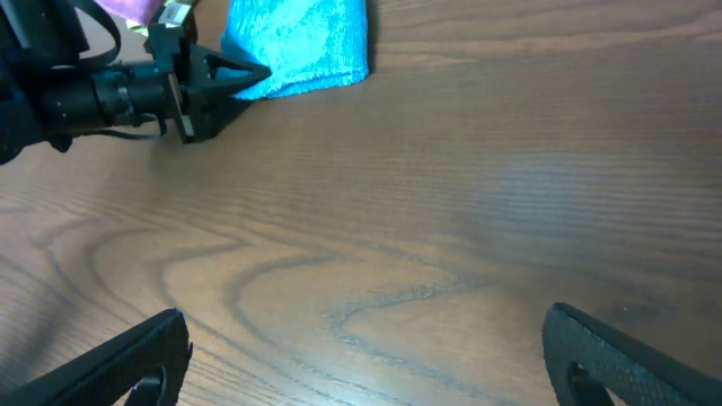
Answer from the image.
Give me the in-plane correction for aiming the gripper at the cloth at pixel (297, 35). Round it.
You'd go 6cm to the left and 7cm up.
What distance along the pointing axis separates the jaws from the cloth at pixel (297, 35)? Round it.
I'd say 32cm.
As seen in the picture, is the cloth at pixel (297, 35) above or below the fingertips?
The cloth at pixel (297, 35) appears above the fingertips in the picture.
